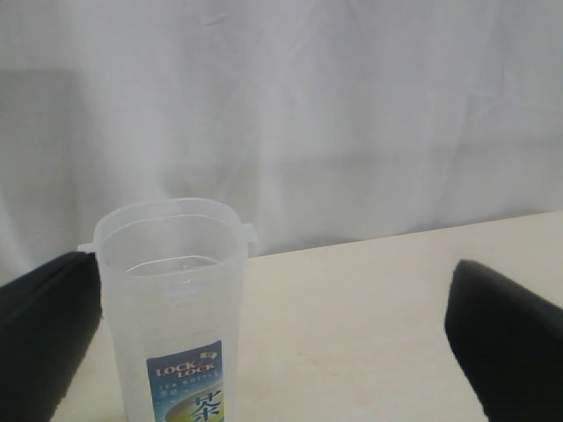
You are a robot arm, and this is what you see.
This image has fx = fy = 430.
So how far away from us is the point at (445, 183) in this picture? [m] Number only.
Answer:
0.565
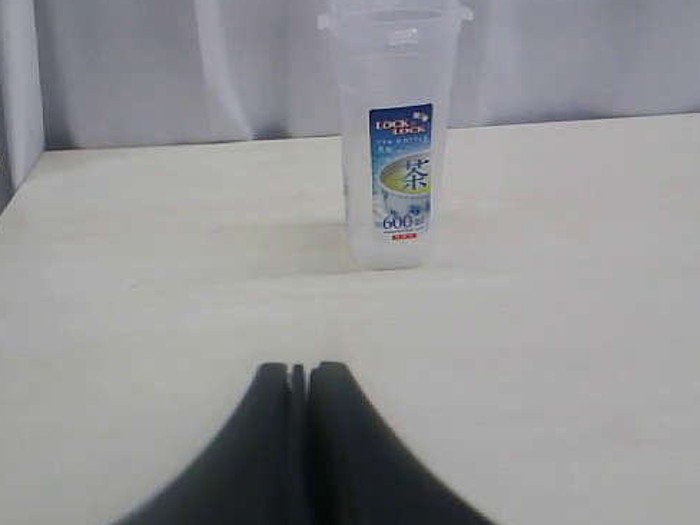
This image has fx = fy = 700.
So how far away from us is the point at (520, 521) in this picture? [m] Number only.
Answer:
0.321
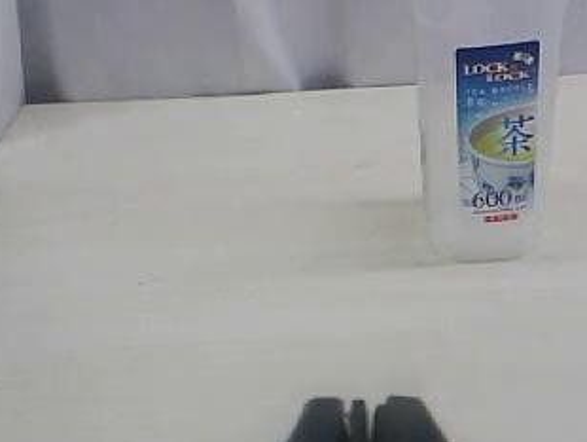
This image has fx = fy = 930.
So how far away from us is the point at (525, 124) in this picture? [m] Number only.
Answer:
0.434
